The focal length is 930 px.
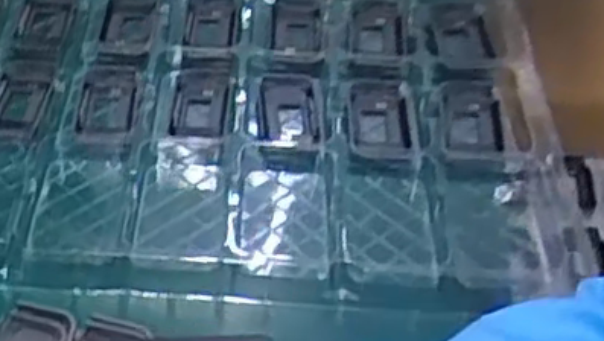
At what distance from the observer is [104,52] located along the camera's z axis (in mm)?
621

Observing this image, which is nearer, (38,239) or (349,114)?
(38,239)

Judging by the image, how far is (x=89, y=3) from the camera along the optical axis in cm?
65.5

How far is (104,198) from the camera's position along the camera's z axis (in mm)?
539

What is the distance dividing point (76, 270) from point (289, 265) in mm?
115

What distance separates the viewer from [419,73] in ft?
2.06

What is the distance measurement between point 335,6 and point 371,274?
25.1 centimetres

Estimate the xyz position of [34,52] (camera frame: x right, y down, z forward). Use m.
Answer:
(-0.182, -0.080, 0.621)

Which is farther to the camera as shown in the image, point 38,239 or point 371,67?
point 371,67

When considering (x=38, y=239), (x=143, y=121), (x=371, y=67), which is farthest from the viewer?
(x=371, y=67)

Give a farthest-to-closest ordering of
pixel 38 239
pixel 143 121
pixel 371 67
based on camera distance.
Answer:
1. pixel 371 67
2. pixel 143 121
3. pixel 38 239

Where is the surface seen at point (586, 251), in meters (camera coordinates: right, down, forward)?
(0.261, 0.076, 0.892)

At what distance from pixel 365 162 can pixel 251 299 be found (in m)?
0.12

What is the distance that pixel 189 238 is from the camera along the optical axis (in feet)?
1.68

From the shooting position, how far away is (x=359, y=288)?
1.624ft

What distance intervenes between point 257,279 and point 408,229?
0.318ft

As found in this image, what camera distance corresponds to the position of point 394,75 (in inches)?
24.62

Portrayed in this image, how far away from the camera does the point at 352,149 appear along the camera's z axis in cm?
56.4

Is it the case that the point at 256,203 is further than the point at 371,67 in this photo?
No

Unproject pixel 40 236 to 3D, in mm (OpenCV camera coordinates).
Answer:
(-146, 37, 508)

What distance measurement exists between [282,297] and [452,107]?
195 millimetres

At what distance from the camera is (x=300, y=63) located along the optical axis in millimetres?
629

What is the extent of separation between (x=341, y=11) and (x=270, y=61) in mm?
83
